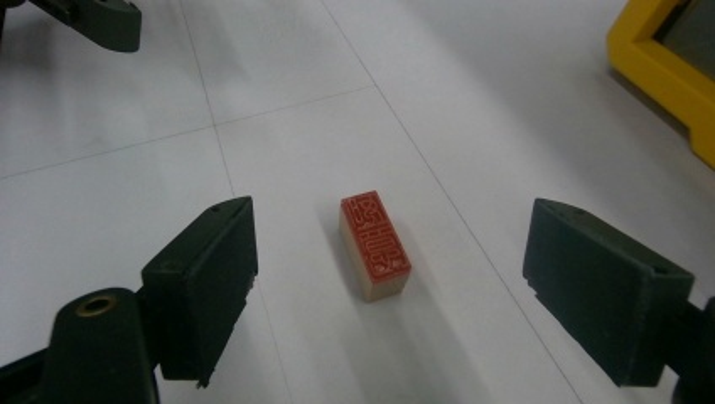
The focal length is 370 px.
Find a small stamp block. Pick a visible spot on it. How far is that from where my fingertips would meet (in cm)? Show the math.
Where the fingertips would meet: at (385, 222), depth ~ 11.2 cm
Small stamp block: at (376, 246), depth ~ 13.1 cm
Forward = object depth - fingertip depth = 13.1 - 11.2 = 1.9 cm
Right of the fingertips ~ -0.2 cm
Down from the fingertips ~ 1.0 cm
Straight-line distance = sqrt(forward**2 + right**2 + down**2) = sqrt(1.9**2 + (-0.2)**2 + 1.0**2) = 2.2 cm
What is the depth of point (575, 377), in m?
0.131
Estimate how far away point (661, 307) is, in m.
0.065
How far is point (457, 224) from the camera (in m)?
0.164
